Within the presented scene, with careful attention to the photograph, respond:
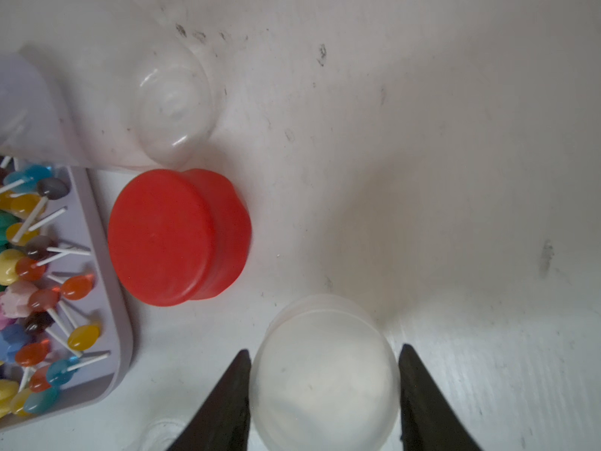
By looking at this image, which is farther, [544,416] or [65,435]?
[65,435]

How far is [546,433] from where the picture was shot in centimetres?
11.0

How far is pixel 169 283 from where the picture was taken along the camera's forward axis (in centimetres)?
13.1

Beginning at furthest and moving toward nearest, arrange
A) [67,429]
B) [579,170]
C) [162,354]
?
[67,429]
[162,354]
[579,170]

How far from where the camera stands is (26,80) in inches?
7.62

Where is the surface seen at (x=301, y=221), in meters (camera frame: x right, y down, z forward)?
(0.001, -0.002, 0.140)

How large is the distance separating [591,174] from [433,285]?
0.082 meters

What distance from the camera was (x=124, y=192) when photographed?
0.447 ft

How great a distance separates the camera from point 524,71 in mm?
109

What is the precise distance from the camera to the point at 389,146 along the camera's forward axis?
12.6 cm

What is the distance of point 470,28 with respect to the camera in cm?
11.5

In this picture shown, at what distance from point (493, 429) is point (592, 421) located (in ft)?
0.132

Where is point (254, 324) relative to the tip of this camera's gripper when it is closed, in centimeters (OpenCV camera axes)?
(-3.3, 0.4, 5.4)

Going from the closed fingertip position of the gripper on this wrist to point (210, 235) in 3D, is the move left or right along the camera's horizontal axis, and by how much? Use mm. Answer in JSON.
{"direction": "left", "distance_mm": 49}

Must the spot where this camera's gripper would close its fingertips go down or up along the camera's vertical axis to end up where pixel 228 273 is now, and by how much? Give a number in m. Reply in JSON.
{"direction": "up", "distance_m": 0.025}

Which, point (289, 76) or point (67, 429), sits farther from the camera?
point (67, 429)

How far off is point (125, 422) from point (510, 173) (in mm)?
265

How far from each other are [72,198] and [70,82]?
0.242 ft

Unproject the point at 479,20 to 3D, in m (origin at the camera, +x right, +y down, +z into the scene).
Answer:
(0.086, -0.091, 0.114)

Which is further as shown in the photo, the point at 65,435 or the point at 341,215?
the point at 65,435

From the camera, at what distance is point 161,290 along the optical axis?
132 mm

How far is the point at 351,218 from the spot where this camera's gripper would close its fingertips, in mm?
67

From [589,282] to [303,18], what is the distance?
18.5cm

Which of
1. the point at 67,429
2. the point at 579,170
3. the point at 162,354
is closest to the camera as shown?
the point at 579,170

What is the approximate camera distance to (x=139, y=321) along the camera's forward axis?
172 mm

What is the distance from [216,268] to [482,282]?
5.10 inches

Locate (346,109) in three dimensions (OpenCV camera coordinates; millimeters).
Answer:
(25, -58, 132)
